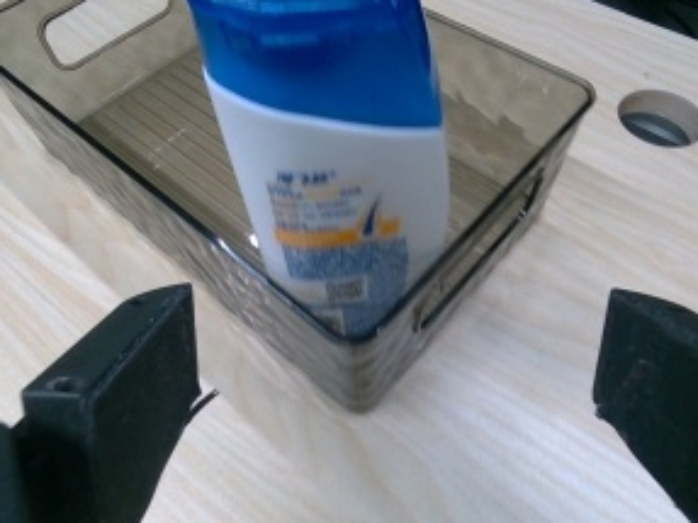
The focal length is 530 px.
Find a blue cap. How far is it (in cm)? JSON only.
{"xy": [314, 47], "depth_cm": 11.8}
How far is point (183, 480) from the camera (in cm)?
21.6
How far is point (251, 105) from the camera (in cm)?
12.8
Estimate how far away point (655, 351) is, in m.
0.083
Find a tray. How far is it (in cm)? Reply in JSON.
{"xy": [115, 108], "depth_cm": 32.7}
